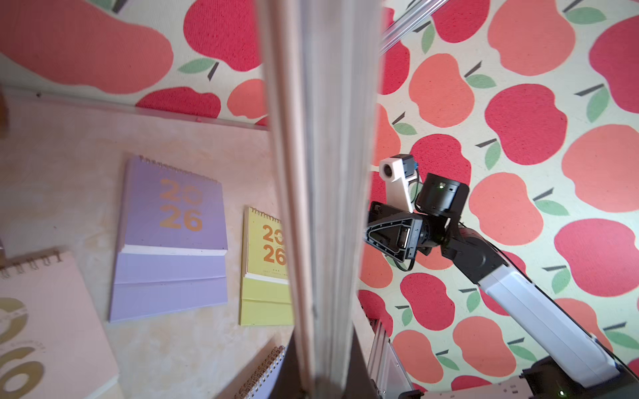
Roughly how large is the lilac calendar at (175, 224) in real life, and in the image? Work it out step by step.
Real size ≈ 21.8 cm
Endpoints: (168, 312), (181, 169)
Apparent size = sqrt((181 - 168)^2 + (312 - 169)^2) = 144 px
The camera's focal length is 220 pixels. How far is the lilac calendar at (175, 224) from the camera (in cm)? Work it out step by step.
Depth = focal length * real size / apparent size = 220 * 21.8 / 144 = 33.3 cm
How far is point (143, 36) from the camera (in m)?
0.322
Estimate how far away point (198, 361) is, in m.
0.304
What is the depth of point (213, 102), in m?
0.524
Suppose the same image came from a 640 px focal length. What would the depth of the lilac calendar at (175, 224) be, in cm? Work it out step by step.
Depth = focal length * real size / apparent size = 640 * 21.8 / 144 = 96.9 cm
